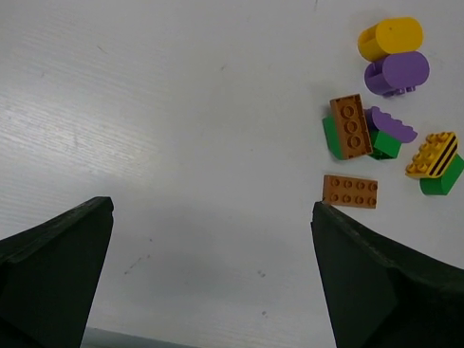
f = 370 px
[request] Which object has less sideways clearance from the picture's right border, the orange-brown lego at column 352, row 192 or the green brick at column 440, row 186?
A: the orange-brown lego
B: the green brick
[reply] B
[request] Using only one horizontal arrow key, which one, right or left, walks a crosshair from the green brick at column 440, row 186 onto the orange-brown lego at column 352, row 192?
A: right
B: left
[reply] B
